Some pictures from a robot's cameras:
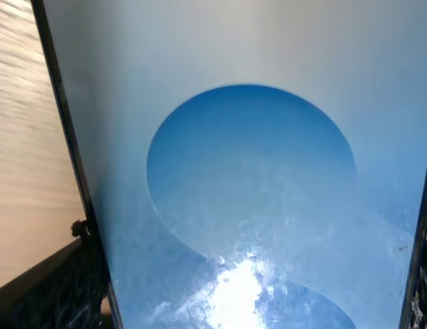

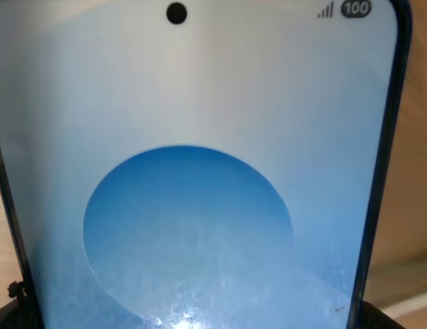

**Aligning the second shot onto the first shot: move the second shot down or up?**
Up

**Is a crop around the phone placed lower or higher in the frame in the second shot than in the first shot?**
Lower

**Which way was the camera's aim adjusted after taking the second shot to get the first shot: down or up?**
Down

